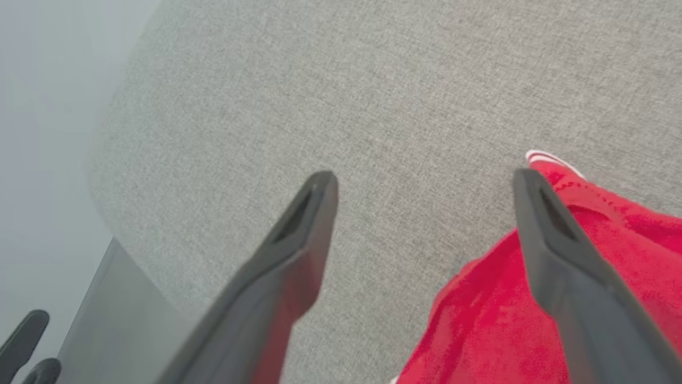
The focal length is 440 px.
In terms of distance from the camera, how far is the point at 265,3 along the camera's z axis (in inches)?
13.07

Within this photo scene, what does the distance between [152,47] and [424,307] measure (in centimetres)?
34.7

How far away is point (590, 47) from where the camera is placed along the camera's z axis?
18.9 centimetres

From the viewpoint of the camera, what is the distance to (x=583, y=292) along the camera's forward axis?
0.230 feet

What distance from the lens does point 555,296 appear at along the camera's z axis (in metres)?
0.079

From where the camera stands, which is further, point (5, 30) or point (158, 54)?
point (5, 30)

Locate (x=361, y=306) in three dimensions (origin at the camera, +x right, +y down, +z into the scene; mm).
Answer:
(11, 60, 243)

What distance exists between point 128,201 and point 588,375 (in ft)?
1.278

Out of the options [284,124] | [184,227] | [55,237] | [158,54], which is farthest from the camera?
[55,237]

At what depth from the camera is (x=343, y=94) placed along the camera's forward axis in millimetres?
270

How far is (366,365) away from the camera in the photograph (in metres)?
0.238

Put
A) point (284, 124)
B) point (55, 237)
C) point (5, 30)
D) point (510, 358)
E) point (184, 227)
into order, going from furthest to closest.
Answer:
1. point (55, 237)
2. point (5, 30)
3. point (184, 227)
4. point (284, 124)
5. point (510, 358)

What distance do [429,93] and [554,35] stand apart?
0.071 m

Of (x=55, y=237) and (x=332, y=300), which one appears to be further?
(x=55, y=237)

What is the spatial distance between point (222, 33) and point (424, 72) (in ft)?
0.627

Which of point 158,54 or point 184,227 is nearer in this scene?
point 184,227

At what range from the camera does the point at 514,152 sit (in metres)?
0.202

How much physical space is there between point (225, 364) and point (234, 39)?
317mm

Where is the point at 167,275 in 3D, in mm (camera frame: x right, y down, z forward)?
(-127, 61, 355)

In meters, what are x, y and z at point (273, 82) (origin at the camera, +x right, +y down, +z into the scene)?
(-0.047, -0.075, 0.307)

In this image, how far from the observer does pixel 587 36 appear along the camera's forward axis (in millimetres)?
190

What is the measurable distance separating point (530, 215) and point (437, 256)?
13.4 cm

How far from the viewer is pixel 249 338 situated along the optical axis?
0.232 feet
